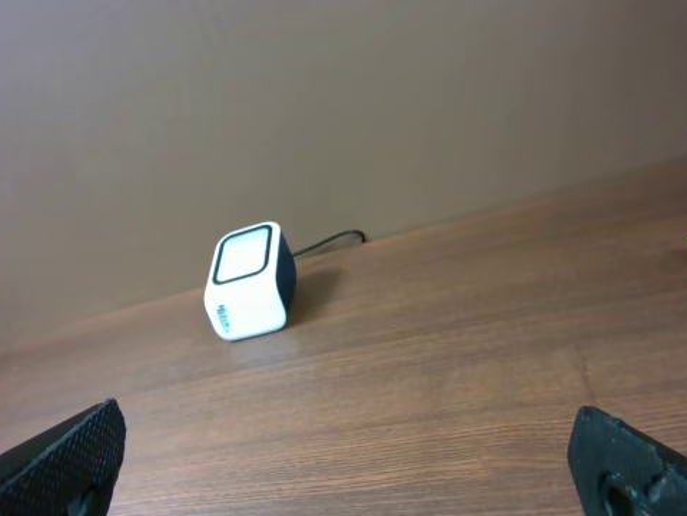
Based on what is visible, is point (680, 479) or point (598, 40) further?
point (598, 40)

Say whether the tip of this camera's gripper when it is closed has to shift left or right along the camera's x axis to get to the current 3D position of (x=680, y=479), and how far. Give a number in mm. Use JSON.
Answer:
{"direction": "right", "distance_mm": 47}

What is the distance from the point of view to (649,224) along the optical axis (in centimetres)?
44.1

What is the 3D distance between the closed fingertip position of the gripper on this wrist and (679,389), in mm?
282

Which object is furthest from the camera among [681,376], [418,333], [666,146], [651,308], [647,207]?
[666,146]

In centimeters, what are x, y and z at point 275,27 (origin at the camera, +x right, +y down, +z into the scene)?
(-7.7, -26.1, 52.4)

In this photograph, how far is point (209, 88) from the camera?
22.32 inches

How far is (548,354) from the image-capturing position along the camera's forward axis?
0.344 m

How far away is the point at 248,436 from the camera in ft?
1.259

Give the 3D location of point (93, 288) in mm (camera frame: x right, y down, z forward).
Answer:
(-400, 49, 744)

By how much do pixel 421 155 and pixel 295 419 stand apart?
13.73 inches

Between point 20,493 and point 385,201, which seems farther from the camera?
point 385,201

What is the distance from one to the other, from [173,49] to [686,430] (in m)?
0.600

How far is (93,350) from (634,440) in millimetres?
701

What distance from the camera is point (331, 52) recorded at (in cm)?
52.9

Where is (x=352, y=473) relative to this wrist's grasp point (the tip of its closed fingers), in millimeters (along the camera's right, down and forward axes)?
(6, 111, 219)

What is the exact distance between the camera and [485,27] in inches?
19.48

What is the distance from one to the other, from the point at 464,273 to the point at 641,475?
0.418 meters

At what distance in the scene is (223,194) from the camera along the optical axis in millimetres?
634

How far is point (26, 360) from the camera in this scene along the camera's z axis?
0.703 m

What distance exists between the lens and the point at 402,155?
1.888ft

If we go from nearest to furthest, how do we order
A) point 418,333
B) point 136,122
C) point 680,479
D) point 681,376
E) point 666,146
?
point 680,479
point 681,376
point 418,333
point 666,146
point 136,122

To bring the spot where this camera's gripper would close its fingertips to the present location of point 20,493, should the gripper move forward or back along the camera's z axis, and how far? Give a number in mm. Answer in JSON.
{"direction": "back", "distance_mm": 28}

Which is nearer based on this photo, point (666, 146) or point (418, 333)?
point (418, 333)

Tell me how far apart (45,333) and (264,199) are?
0.470m

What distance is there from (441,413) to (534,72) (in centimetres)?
39.0

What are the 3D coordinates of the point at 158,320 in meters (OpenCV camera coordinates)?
(-0.262, 0.088, 0.658)
